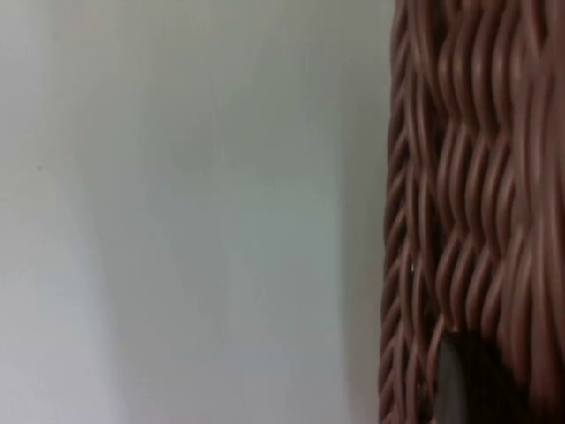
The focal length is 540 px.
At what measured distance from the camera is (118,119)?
0.607 feet

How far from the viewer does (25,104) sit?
17.2cm

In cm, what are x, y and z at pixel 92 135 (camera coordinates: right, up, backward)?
(-6.5, 2.9, -18.2)

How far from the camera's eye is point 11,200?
6.92 inches

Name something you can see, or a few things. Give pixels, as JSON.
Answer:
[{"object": "basket", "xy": [477, 222]}]

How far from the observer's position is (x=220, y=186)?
20.5 centimetres

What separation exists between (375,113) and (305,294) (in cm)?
8.2

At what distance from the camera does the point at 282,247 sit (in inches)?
8.76

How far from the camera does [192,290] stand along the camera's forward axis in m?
0.209

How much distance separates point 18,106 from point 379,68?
13.6 cm

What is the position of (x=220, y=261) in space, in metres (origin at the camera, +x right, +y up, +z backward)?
(-0.026, -0.015, -0.211)

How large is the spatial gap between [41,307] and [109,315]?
0.023 meters

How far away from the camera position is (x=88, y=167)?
184 mm

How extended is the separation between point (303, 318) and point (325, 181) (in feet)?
0.197

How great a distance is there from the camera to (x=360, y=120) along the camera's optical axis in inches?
8.91

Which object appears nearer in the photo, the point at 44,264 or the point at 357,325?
the point at 44,264
